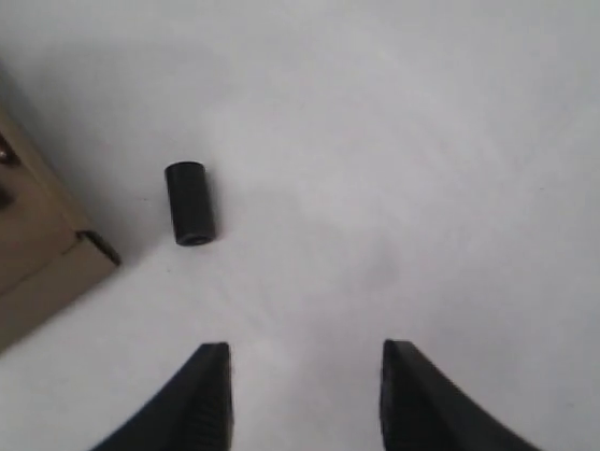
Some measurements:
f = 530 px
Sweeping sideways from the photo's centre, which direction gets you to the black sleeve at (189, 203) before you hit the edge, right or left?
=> left
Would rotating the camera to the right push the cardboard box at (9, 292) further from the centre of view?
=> yes
